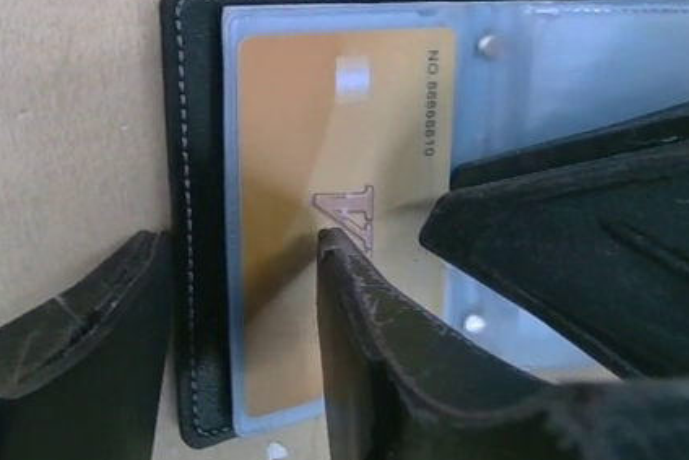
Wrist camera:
Right now, the gold card is 40mm from the gripper tips.
